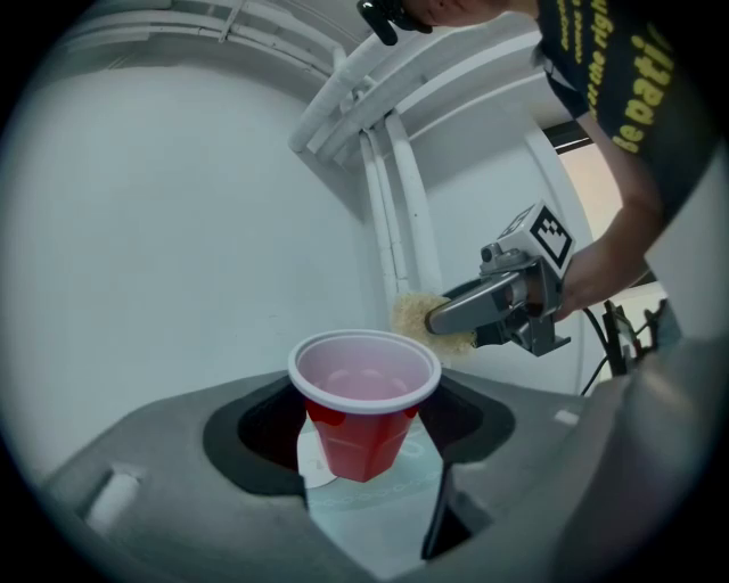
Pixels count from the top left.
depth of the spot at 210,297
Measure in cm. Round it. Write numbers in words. Fifty-two centimetres.
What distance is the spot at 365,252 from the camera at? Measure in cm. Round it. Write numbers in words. One hundred fifteen centimetres.
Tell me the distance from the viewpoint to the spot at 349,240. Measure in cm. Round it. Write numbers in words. One hundred six centimetres.
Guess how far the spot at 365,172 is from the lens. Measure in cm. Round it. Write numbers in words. One hundred fifteen centimetres.
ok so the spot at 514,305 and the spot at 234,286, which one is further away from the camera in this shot The spot at 234,286.
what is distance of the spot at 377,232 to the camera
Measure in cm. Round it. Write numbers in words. Eighty centimetres.
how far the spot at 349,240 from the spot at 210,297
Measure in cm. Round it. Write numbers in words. Eighty centimetres.
